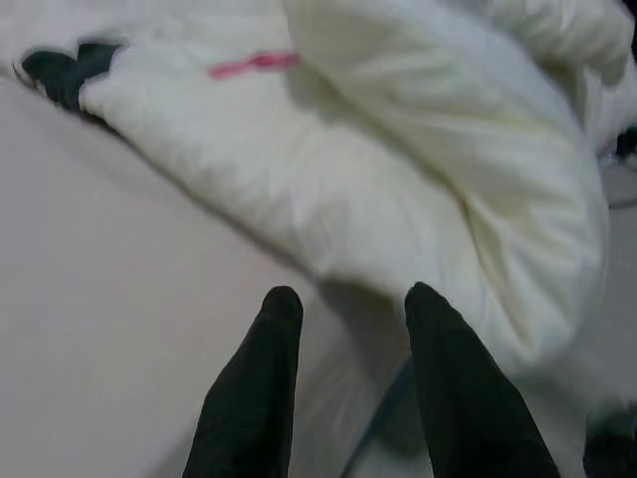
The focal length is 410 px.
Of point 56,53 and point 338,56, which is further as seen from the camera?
point 56,53

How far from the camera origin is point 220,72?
332 millimetres

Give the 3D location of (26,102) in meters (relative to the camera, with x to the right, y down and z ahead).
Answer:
(-0.332, -0.154, 0.452)

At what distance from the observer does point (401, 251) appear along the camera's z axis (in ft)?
0.70

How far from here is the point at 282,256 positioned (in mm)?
277

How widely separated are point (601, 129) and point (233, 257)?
16.52 inches

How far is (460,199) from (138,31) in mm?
383

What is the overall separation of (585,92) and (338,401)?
0.37m

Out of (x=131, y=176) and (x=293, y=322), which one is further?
(x=131, y=176)

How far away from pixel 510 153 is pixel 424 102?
5.0cm

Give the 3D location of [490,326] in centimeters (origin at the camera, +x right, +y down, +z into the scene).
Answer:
(8.2, 4.2, 19.7)

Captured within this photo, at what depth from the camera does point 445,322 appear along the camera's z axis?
0.278ft

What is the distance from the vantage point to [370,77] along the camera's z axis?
0.22 metres

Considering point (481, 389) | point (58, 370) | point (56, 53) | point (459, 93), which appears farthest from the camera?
point (56, 53)

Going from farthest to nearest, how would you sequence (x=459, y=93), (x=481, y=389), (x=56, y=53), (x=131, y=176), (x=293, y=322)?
1. (x=56, y=53)
2. (x=131, y=176)
3. (x=459, y=93)
4. (x=293, y=322)
5. (x=481, y=389)

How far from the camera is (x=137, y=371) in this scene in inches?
9.58

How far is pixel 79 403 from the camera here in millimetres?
236

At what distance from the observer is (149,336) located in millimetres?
256

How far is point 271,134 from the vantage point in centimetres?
27.5

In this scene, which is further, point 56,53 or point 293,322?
point 56,53

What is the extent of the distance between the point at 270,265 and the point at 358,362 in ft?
0.42

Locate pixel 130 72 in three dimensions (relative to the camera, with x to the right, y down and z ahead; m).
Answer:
(-0.173, -0.151, 0.363)

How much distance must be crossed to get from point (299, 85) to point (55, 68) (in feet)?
0.90
